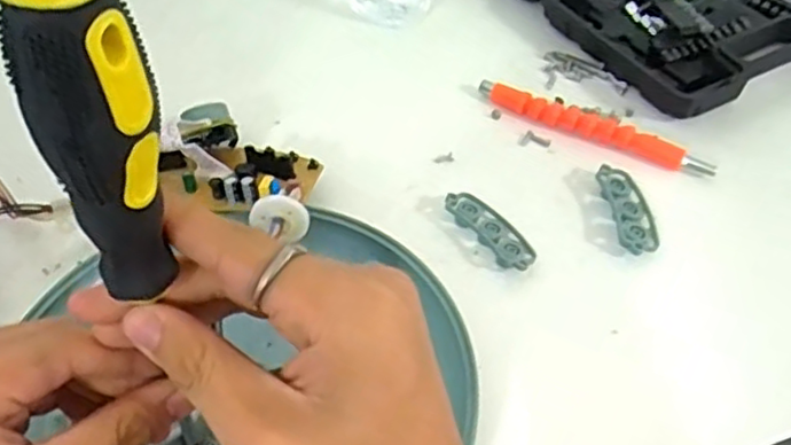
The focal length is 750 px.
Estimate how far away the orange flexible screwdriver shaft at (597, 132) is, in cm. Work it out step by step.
Endpoints: (478, 85), (716, 168)
Actual span ≈ 17.3 cm
Apparent span = √((716 - 478)² + (168 - 85)²) = 252 px
Distance from the camera = focal length · actual span / apparent span = 750 · 17.3 / 252 = 51.5 cm
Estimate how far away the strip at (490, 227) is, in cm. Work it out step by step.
Endpoints: (449, 192), (527, 268)
Actual span ≈ 6.7 cm
Apparent span = √((527 - 449)² + (268 - 192)²) = 109 px
Distance from the camera = focal length · actual span / apparent span = 750 · 6.7 / 109 = 46.1 cm
